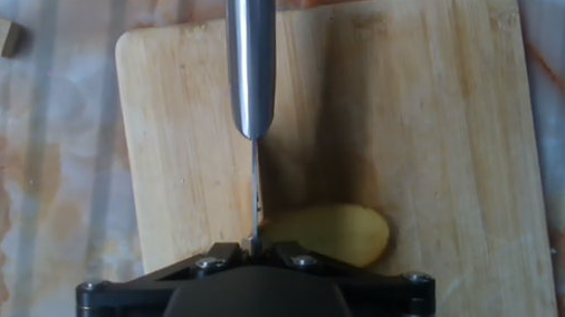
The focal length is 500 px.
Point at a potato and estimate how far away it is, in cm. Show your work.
Location: (342, 231)
Edges: (284, 214), (386, 244)
Span in the image = sqrt((386 - 284)^2 + (244 - 214)^2) = 106 px
Real span ≈ 6.0 cm
Depth = focal length * real span / span in the image = 500 * 6.0 / 106 = 28.3 cm
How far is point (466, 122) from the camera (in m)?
0.292
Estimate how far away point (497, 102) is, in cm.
29.3
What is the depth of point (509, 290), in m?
0.294
